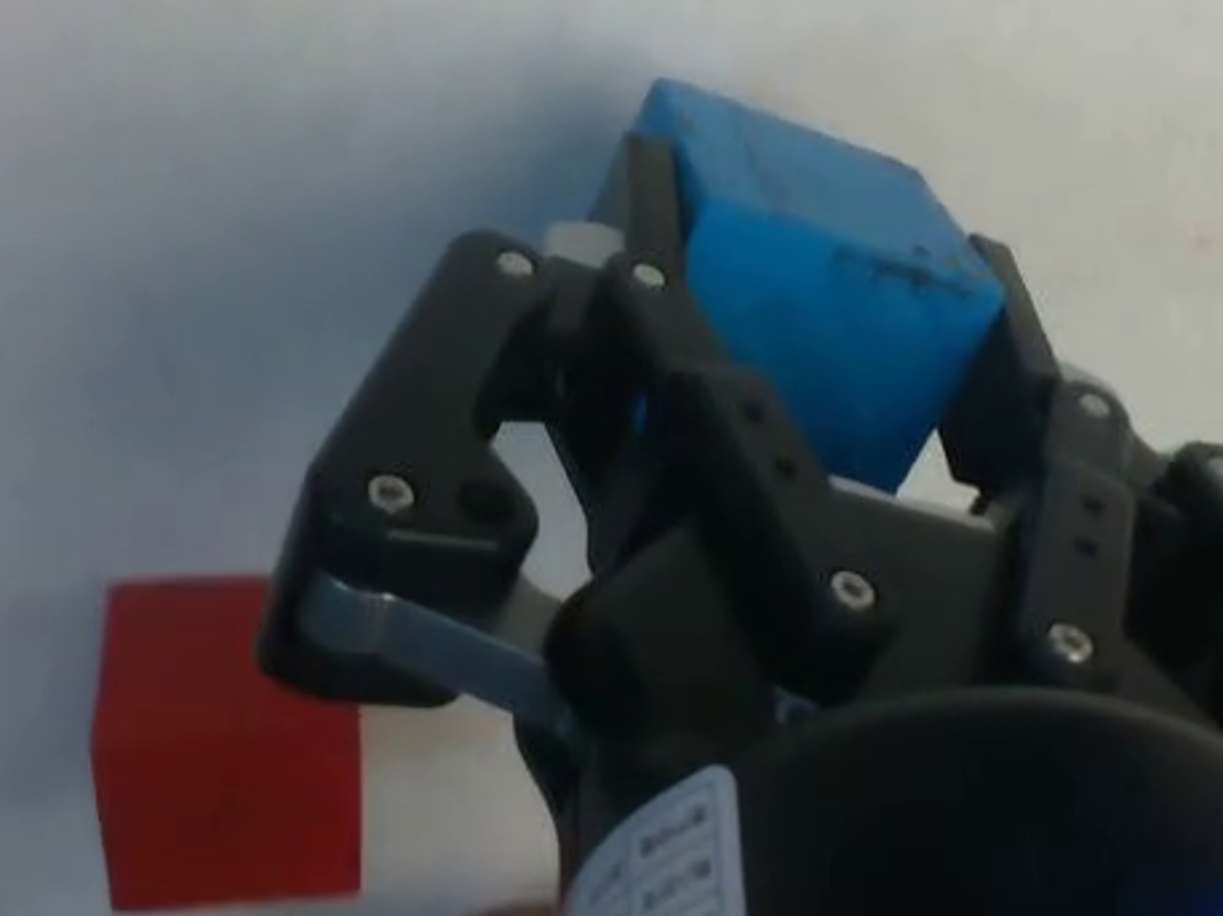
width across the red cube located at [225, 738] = 1.9 in
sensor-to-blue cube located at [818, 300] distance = 8.4 in
